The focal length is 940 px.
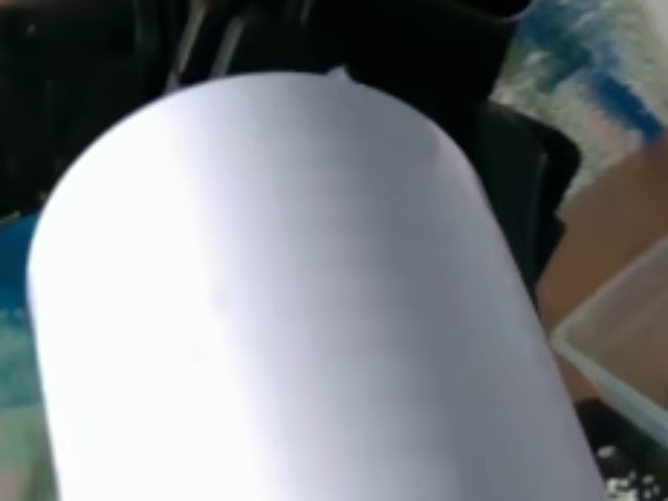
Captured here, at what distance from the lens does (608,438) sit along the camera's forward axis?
2.127 ft

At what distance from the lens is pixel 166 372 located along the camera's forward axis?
0.347 ft

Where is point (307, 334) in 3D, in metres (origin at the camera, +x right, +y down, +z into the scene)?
(-0.002, 0.009, 0.103)

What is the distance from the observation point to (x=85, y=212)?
12.7 centimetres

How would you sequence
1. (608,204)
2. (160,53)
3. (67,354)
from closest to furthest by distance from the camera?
(67,354), (160,53), (608,204)

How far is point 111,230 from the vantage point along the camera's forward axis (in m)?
0.122

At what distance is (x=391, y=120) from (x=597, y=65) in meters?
0.952

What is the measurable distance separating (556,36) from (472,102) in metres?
0.845

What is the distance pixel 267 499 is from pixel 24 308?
0.963m

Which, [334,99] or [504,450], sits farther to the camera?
[334,99]

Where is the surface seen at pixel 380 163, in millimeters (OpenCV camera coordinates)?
(6, -11, 124)

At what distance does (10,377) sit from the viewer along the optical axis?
1.020 m

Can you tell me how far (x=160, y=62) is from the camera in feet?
0.895

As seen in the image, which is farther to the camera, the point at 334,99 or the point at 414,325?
the point at 334,99

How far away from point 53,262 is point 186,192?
0.075 feet

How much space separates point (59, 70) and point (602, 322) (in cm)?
45.9

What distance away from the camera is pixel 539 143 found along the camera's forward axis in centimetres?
20.7

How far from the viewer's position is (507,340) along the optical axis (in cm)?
11.2

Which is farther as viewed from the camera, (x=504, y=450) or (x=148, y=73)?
(x=148, y=73)

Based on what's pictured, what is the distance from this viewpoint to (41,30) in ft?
0.907

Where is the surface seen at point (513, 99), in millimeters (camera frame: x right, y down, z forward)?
(196, -161, 1012)

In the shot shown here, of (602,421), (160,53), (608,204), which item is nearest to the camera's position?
(160,53)

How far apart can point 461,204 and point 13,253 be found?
36.35 inches
